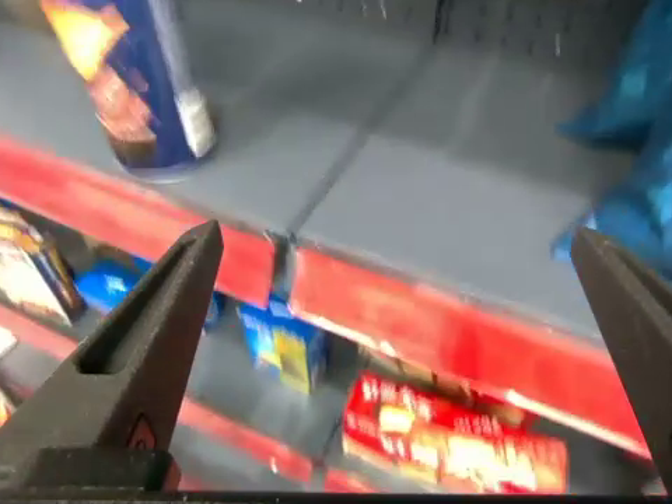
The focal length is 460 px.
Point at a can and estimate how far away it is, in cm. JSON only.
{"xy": [119, 34], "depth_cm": 20.8}
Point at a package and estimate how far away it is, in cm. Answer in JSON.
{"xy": [412, 431], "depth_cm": 46.4}
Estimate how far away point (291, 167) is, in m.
0.29
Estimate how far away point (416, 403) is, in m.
0.48
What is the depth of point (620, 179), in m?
0.29
